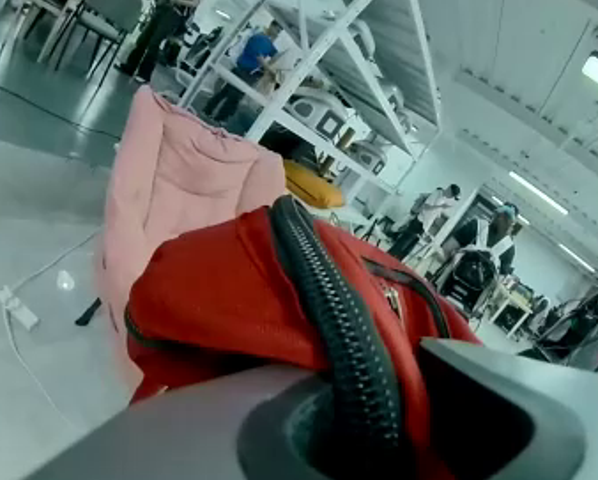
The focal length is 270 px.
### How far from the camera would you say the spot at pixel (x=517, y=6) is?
Roughly 115.8 centimetres

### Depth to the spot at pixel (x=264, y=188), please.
Roughly 111.0 centimetres

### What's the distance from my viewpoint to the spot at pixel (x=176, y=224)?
Roughly 92.7 centimetres

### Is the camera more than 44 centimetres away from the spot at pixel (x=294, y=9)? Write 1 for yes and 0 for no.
1

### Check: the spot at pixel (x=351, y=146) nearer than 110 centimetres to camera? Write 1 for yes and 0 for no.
0

